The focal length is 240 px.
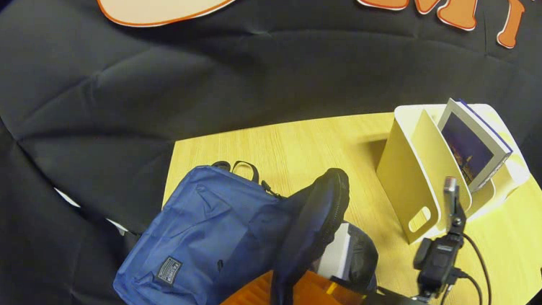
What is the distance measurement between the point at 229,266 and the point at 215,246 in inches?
1.66

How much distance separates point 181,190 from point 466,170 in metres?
0.551

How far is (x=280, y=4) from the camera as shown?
0.329m

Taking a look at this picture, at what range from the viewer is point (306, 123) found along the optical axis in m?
0.663

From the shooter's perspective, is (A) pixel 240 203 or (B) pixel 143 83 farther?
(B) pixel 143 83

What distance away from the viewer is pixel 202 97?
0.520 metres

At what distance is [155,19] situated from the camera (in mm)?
306

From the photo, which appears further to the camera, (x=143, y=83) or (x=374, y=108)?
(x=374, y=108)

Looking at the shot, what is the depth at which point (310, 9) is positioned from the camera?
342mm

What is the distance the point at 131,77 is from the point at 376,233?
24.65 inches

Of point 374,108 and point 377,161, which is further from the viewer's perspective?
point 374,108

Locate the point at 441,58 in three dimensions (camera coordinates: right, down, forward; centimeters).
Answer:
(46.1, -31.3, 45.7)

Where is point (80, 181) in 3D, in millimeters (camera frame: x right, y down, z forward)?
(-535, 71, 479)

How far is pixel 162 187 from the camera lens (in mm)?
707

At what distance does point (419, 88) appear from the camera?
1.850 ft

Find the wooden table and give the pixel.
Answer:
(507, 237)

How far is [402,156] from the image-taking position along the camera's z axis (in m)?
0.393

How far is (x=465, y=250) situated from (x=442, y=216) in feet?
0.428
